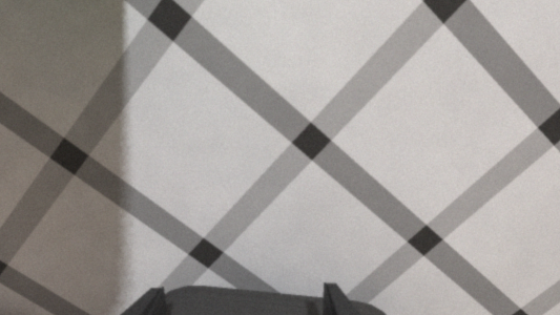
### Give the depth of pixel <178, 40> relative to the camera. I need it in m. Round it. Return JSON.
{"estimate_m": 0.11}

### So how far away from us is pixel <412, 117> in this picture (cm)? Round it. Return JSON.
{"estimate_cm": 12}

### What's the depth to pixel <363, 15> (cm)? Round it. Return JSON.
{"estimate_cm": 11}

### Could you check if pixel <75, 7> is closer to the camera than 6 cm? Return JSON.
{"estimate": false}

